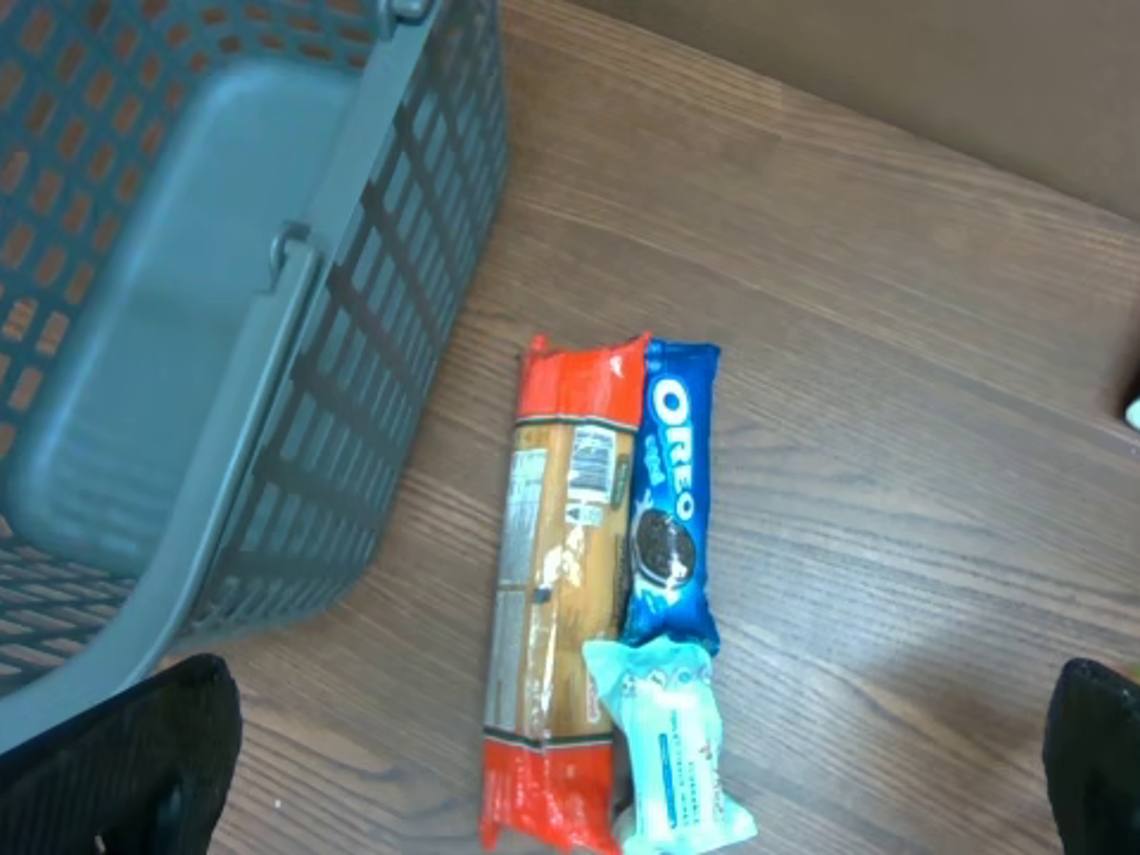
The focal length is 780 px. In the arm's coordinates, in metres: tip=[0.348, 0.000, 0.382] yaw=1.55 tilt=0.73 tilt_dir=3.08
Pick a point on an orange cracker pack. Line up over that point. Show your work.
Orange cracker pack: pixel (547, 756)
Where the gripper would land: (607, 654)
Error right in the image ≈ -0.031 m
Error up in the image ≈ -0.052 m
Image right, in the arm's axes = (cos(yaw), sin(yaw)) = (cos(1.55), sin(1.55)) = (0.021, 1.000)
Image up, in the arm's axes = (-sin(yaw), cos(yaw)) = (-1.000, 0.021)
Move = error right × image right + error up × image up = -0.031 × (0.021, 1.000) + (-0.052) × (-1.000, 0.021) = (0.051, -0.032) m
Target = tip + move = (0.348, 0.000) + (0.051, -0.032) = (0.399, -0.032) m
Length of the move = √(0.051² + (-0.032)²) = 0.060 m
Lined up to begin with (within 0.02 m)? 0.060 ≥ 0.02, so no
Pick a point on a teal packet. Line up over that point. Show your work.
Teal packet: pixel (654, 678)
Where the gripper would land: (607, 654)
Error right in the image ≈ 0.025 m
Error up in the image ≈ -0.012 m
Image right, in the arm's axes = (cos(yaw), sin(yaw)) = (cos(1.55), sin(1.55)) = (0.021, 1.000)
Image up, in the arm's axes = (-sin(yaw), cos(yaw)) = (-1.000, 0.021)
Move = error right × image right + error up × image up = 0.025 × (0.021, 1.000) + (-0.012) × (-1.000, 0.021) = (0.013, 0.025) m
Target = tip + move = (0.348, 0.000) + (0.013, 0.025) = (0.361, 0.025) m
Length of the move = √(0.013² + 0.025²) = 0.028 m
Lined up to begin with (within 0.02 m)? 0.028 ≥ 0.02, so no
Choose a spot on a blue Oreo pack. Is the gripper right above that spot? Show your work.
Blue Oreo pack: pixel (668, 488)
Where the gripper would land: (607, 654)
Error right in the image ≈ 0.034 m
Error up in the image ≈ 0.096 m
Image right, in the arm's axes = (cos(yaw), sin(yaw)) = (cos(1.55), sin(1.55)) = (0.021, 1.000)
Image up, in the arm's axes = (-sin(yaw), cos(yaw)) = (-1.000, 0.021)
Move = error right × image right + error up × image up = 0.034 × (0.021, 1.000) + 0.096 × (-1.000, 0.021) = (-0.095, 0.036) m
Target = tip + move = (0.348, 0.000) + (-0.095, 0.036) = (0.253, 0.036) m
Length of the move = √((-0.095)² + 0.036²) = 0.102 m
Lined up (within 0.02 m)? 0.102 ≥ 0.02, so no
